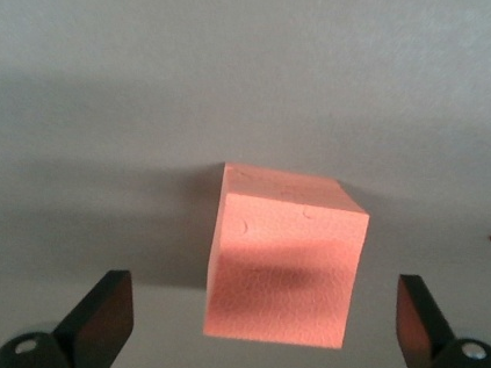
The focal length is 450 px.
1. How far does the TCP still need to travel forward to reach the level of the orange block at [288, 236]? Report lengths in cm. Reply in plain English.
That'd be 1.3 cm.
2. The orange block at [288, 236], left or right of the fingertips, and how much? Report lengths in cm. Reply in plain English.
It comes to 0.8 cm to the right.
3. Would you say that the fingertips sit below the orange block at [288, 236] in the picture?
Yes.
